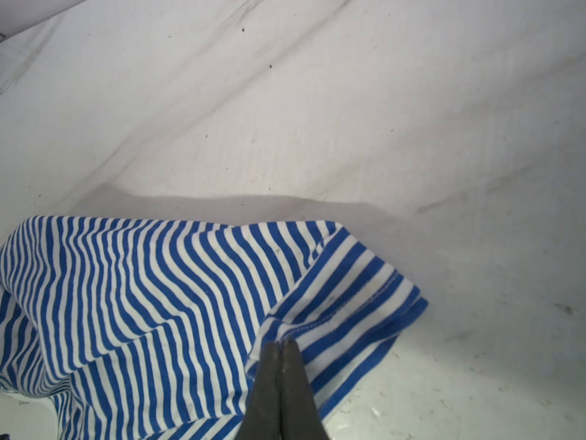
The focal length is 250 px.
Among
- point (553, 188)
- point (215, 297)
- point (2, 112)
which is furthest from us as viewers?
point (2, 112)

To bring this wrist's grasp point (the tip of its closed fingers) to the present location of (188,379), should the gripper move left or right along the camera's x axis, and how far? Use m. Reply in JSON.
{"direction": "left", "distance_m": 0.061}

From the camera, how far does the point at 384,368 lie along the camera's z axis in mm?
121

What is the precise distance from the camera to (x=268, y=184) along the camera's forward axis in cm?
15.3

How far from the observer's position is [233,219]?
0.529 ft

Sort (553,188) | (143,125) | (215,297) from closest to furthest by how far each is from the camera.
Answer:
(553,188), (215,297), (143,125)

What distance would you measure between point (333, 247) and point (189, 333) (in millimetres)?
110

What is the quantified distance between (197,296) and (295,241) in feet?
0.24

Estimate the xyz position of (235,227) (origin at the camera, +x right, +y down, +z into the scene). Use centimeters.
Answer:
(-3.5, 0.4, 14.5)

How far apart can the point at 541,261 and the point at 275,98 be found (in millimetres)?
148

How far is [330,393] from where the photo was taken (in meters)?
0.10

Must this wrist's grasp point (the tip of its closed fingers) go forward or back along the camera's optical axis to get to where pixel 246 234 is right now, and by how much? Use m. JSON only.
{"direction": "forward", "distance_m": 0.046}

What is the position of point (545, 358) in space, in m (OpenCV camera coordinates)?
(0.094, 0.048, 0.100)

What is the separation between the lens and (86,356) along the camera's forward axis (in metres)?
0.18

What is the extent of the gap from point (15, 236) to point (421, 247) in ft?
1.12

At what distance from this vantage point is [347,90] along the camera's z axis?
0.14 metres

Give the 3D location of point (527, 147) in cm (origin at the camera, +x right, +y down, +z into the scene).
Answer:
(9.5, -2.8, 10.7)

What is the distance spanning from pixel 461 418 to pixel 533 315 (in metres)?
0.05

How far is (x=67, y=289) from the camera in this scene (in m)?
0.19

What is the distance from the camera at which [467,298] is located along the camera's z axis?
110 millimetres

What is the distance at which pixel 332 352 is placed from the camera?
0.337ft

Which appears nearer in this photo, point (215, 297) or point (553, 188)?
point (553, 188)

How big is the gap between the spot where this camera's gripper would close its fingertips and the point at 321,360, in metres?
0.02

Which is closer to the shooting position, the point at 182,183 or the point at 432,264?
the point at 432,264

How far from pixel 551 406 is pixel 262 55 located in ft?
0.70

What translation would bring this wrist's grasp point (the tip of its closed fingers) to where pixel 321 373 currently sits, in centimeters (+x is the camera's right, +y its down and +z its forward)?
(1.6, 0.7, 0.2)

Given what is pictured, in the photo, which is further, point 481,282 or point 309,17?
point 309,17
